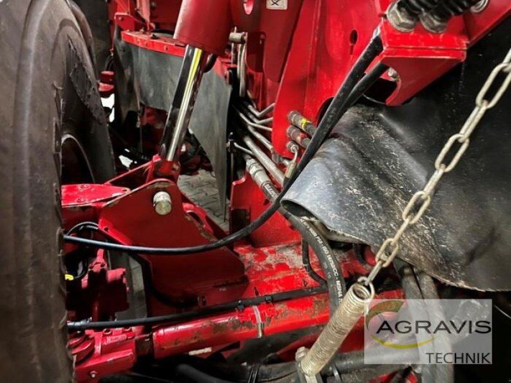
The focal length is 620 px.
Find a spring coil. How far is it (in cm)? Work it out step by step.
Pixel: (336, 330)
Edge pixels: (306, 375), (365, 287)
Apparent size = √((365 - 306)² + (375 - 287)²) = 106 px
Actual size ≈ 16.7 cm
Depth = focal length · actual size / apparent size = 620 · 16.7 / 106 = 97.7 cm
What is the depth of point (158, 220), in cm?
143.9
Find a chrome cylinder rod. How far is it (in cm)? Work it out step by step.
Pixel: (183, 103)
Edge pixels: (167, 160), (198, 48)
Apparent size = √((198 - 167)² + (160 - 48)²) = 116 px
Actual size ≈ 27.4 cm
Depth = focal length · actual size / apparent size = 620 · 27.4 / 116 = 146.4 cm
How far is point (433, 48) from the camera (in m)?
0.930
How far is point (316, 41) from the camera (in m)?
1.322
